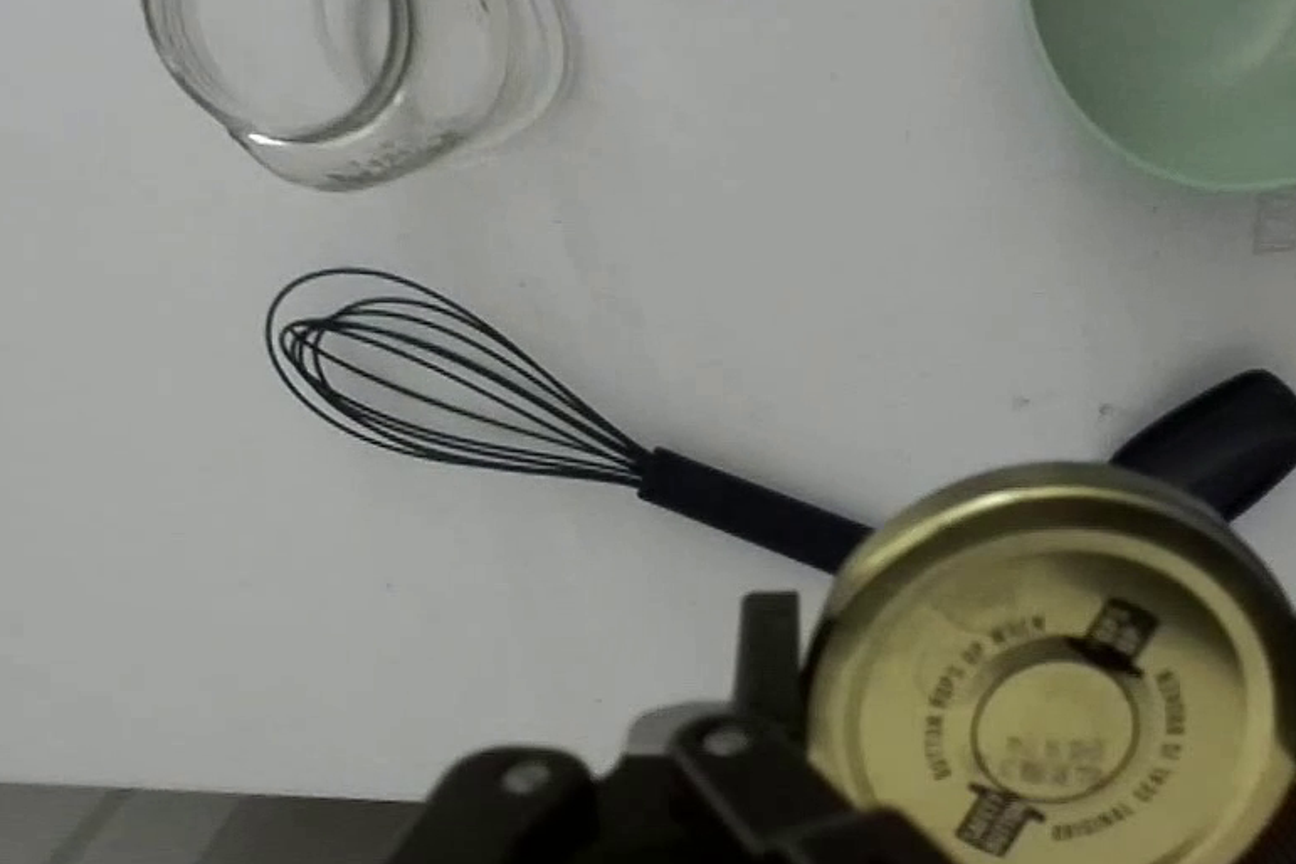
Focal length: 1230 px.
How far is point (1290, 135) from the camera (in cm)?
41.6
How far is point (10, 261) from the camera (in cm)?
46.3
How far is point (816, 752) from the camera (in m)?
0.17
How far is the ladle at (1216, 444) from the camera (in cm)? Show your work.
Real size ≈ 4.6 cm
Edge pixels: (1184, 404), (1260, 499)
Size in pixels = √((1260 - 1184)² + (499 - 404)²) = 122 px
Distance = focal length × real size / size in pixels = 1230 × 4.6 / 122 = 46.4 cm
